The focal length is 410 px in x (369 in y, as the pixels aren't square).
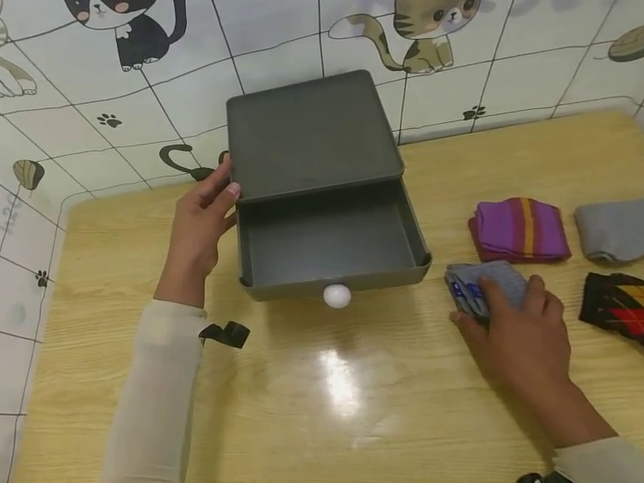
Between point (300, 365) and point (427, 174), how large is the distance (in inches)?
16.51

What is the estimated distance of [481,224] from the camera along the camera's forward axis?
0.642 meters

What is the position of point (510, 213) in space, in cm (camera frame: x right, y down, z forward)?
(25.6, -4.6, 64.4)

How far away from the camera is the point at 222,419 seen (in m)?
0.557

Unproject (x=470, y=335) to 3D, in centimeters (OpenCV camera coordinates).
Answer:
(17.8, 12.8, 56.8)

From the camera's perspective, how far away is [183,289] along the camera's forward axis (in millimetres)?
428

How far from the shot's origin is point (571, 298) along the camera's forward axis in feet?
2.052

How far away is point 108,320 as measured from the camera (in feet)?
2.039

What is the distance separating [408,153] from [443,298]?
12.33 inches

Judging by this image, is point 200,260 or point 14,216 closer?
point 200,260

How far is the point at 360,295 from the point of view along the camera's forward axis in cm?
63.1

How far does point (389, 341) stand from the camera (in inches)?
23.45

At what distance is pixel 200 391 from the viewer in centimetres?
57.5

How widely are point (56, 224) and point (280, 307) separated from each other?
0.455 metres

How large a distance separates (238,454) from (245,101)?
0.522 metres

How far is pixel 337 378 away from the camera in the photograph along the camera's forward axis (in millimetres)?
574

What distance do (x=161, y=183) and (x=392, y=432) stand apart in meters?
0.578

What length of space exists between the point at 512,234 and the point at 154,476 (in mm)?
547

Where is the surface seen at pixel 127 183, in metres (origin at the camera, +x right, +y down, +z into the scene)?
(-0.370, -0.123, 0.730)
